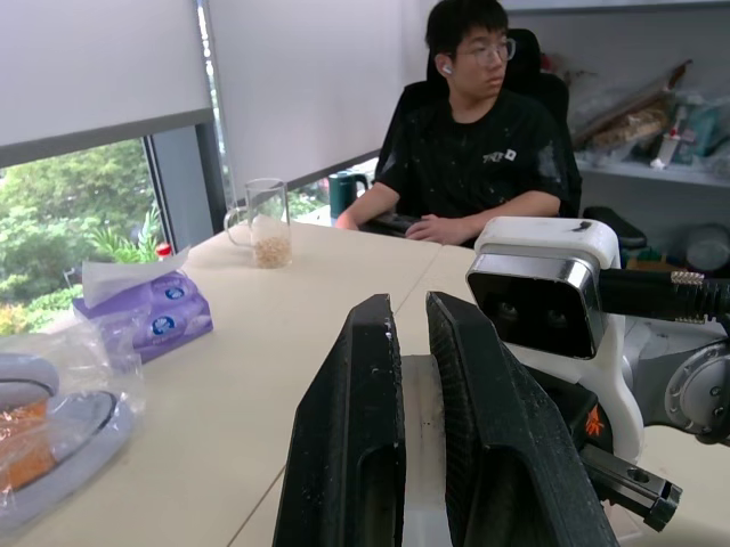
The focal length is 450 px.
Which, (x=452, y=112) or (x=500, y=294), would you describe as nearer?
(x=500, y=294)

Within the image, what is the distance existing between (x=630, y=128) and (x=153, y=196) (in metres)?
1.405

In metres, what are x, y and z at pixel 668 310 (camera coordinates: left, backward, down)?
(-0.093, -0.136, 0.010)

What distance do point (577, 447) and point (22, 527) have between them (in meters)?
0.360

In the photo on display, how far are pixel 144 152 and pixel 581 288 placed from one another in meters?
1.142

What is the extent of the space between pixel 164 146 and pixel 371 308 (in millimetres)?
1110

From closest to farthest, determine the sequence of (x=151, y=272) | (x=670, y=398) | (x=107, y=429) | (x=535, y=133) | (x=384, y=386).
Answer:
1. (x=384, y=386)
2. (x=670, y=398)
3. (x=107, y=429)
4. (x=151, y=272)
5. (x=535, y=133)

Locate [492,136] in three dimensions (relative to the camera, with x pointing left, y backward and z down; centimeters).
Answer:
(-30.3, -107.2, -33.8)

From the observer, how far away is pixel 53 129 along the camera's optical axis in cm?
72.3

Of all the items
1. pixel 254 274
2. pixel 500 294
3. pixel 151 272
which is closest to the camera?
pixel 500 294

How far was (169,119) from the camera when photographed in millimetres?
874

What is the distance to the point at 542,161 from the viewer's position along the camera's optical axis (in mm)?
1056

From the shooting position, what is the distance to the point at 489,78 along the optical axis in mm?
1009

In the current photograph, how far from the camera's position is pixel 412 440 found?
0.077 m

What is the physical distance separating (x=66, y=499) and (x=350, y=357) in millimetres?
368

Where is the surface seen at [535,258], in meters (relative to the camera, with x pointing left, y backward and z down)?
(-0.056, -0.149, -0.006)

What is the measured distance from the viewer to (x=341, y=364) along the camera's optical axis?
0.073 metres

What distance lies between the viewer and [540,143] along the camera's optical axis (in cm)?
105.3

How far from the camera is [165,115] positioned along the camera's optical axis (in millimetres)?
867

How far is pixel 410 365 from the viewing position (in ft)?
0.292

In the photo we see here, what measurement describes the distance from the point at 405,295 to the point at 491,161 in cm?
62.5

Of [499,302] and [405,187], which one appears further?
[405,187]
